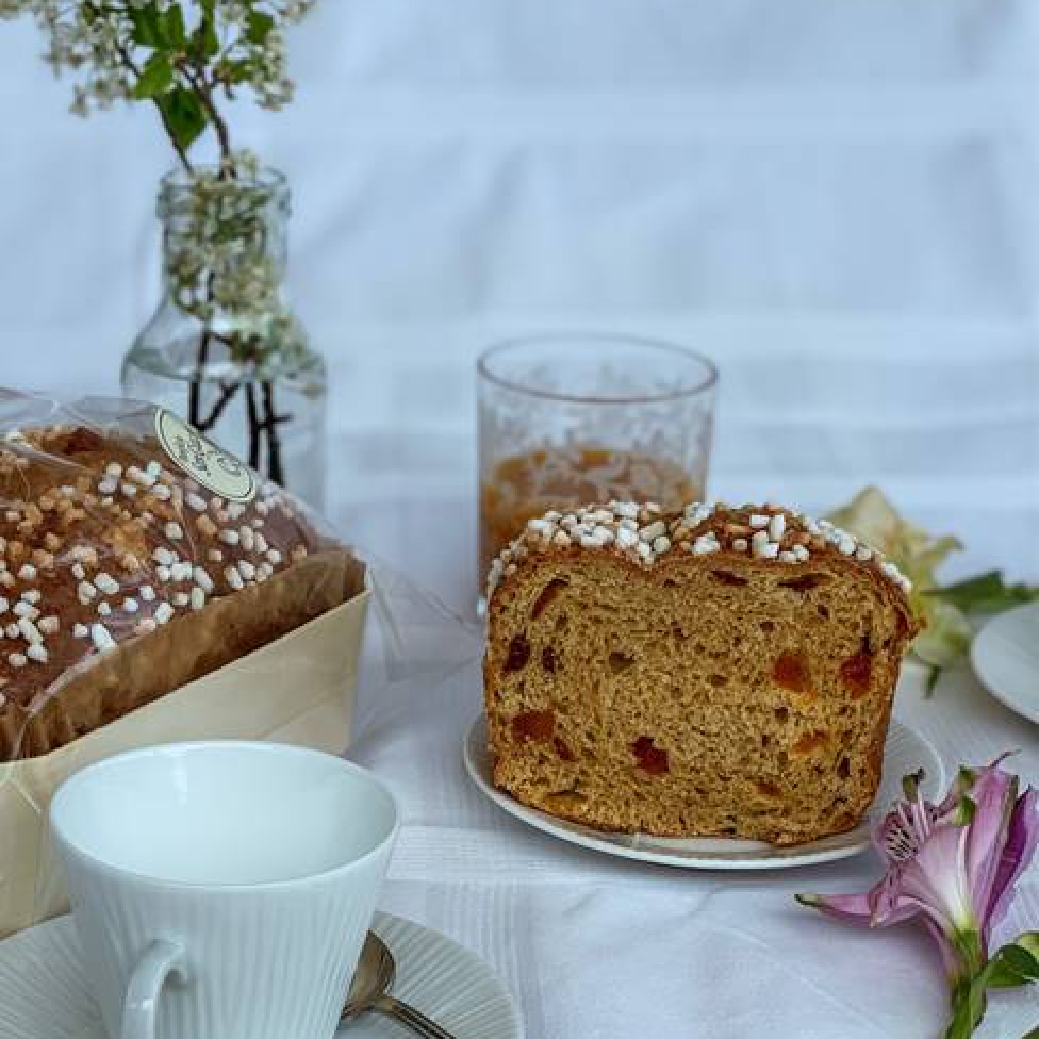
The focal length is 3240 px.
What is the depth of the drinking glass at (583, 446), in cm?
121.9
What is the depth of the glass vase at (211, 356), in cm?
118.5
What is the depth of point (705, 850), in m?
1.000
